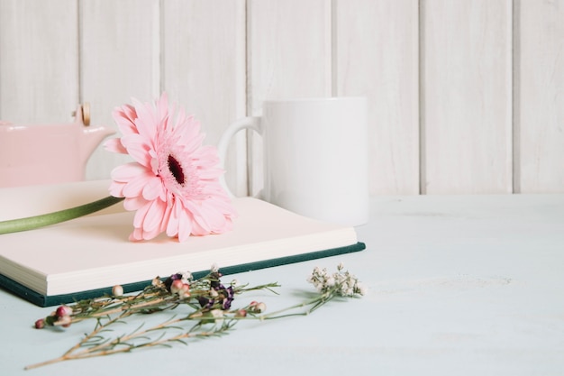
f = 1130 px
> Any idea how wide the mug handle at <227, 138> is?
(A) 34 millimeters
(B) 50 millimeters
A
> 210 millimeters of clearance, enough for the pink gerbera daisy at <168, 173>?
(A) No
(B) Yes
B
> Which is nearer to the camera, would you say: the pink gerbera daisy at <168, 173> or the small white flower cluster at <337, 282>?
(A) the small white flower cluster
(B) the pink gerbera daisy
A
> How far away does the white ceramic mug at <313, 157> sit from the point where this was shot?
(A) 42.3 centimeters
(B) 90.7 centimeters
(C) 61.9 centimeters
B
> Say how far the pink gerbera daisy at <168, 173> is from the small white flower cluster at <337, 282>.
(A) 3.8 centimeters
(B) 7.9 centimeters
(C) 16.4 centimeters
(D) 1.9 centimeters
C
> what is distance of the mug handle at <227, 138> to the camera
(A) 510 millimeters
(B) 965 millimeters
B
